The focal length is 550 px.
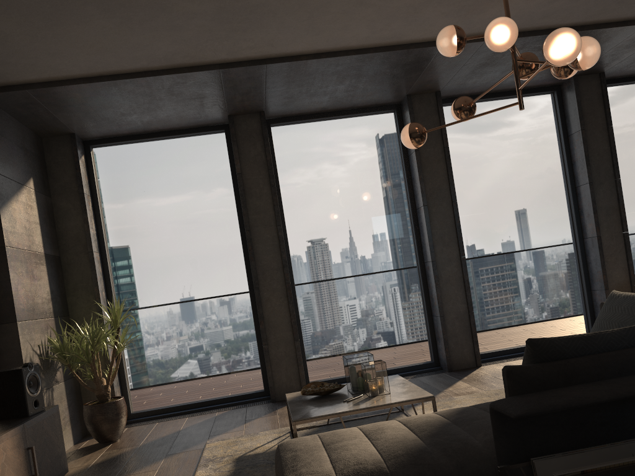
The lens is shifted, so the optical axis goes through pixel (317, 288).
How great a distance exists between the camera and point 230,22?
3849 mm

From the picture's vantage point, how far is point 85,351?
4844 millimetres

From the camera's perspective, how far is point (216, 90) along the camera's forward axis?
16.2 ft

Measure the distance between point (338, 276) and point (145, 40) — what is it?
10.1 ft

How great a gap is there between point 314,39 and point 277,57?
1.26 feet

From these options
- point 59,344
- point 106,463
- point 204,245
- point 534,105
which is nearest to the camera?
point 106,463

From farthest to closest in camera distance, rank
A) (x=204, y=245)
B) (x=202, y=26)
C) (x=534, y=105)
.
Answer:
(x=534, y=105)
(x=204, y=245)
(x=202, y=26)

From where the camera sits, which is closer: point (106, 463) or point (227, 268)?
point (106, 463)

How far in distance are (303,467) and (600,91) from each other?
578 centimetres

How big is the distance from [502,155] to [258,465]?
456cm

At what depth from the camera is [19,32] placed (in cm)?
357

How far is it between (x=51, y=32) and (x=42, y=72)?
2.11 feet

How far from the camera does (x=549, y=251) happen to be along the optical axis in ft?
20.8

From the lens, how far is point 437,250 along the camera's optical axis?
5908 millimetres

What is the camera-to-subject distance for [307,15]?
3.92 metres

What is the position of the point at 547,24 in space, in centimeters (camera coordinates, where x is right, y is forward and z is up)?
(198, 471, 227)

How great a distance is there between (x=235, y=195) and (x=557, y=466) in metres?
4.57

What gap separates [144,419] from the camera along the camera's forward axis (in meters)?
5.70

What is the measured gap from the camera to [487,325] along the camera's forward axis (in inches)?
246

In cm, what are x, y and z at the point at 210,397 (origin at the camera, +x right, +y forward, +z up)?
(-115, 590, -118)

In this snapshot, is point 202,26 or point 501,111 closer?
point 202,26

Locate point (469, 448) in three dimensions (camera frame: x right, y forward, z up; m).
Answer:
(0.64, 2.31, -0.68)

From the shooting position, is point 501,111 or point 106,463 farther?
point 501,111
